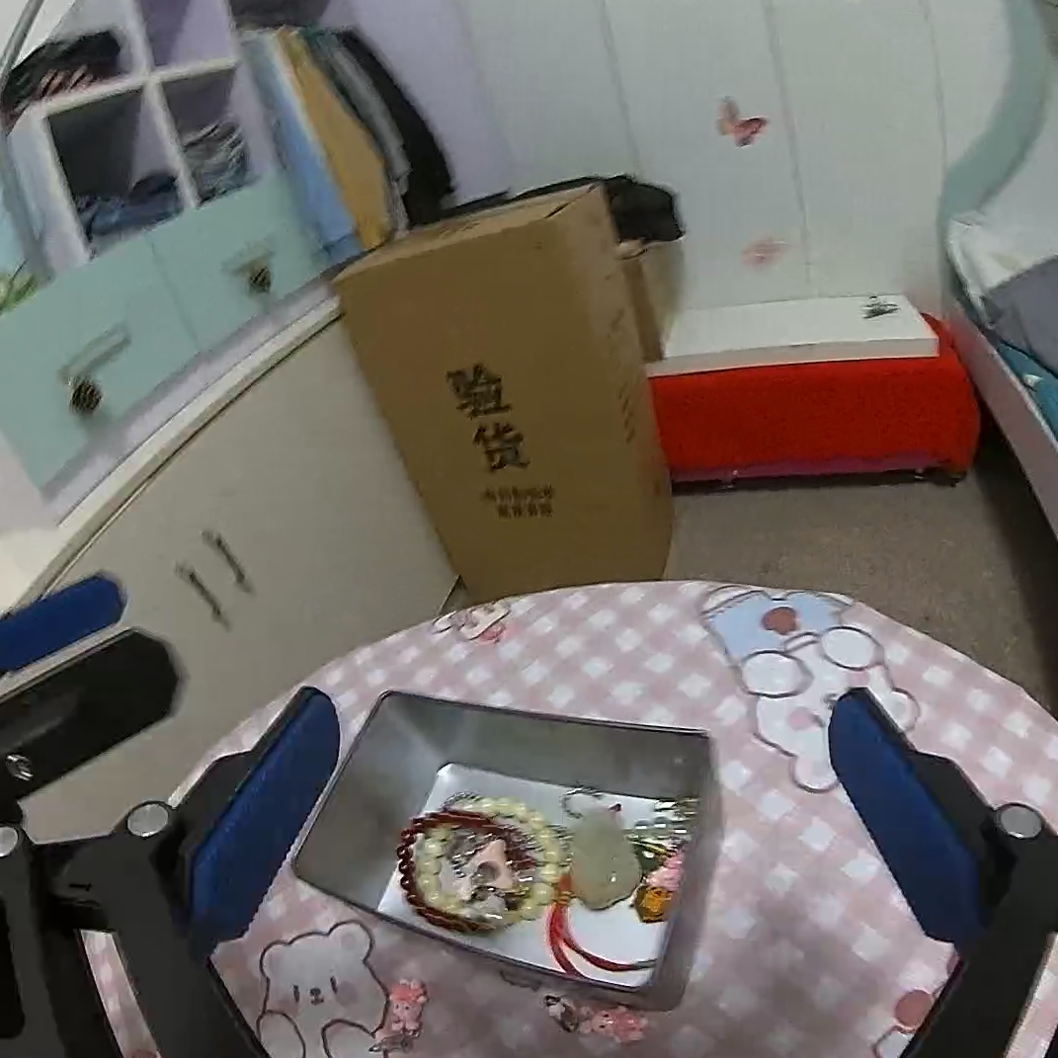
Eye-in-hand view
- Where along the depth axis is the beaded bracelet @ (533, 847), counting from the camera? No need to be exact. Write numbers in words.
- Twenty-four centimetres
